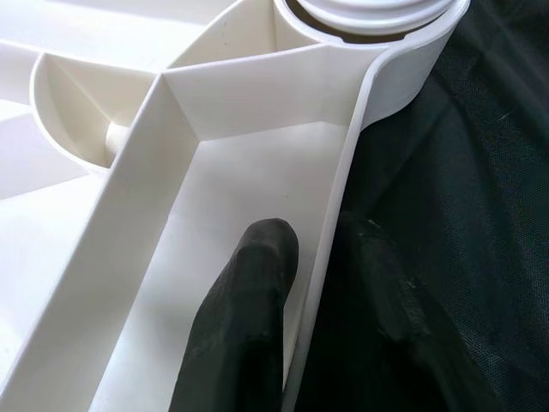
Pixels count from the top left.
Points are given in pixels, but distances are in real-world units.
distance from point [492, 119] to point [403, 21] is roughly 6.2 cm
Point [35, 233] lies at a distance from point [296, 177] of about 10.6 cm.
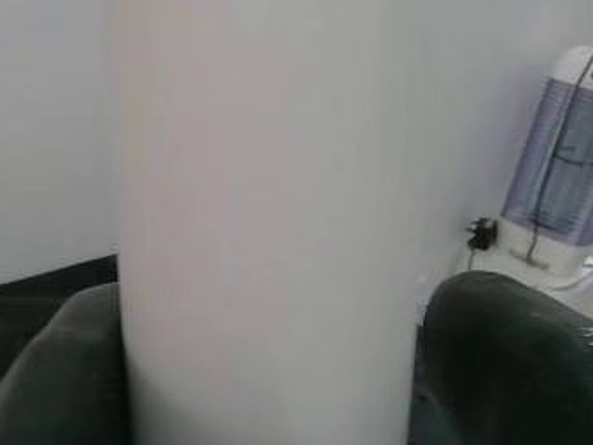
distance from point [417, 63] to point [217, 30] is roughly 2.0 cm
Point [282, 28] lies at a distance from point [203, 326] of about 3.0 cm.
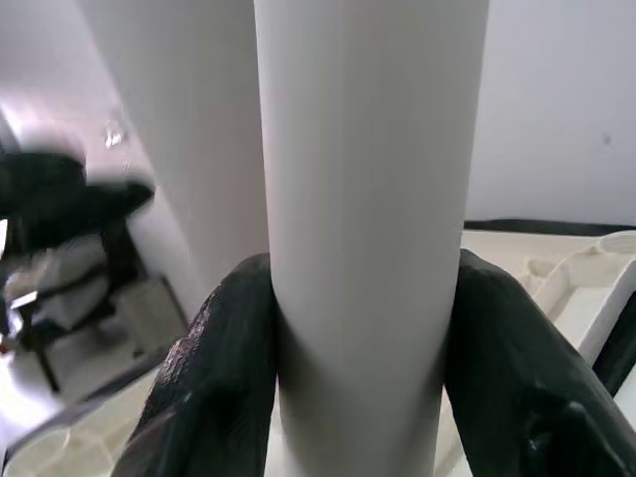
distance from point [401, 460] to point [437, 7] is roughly 7.4 cm
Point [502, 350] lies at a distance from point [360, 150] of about 3.6 cm.
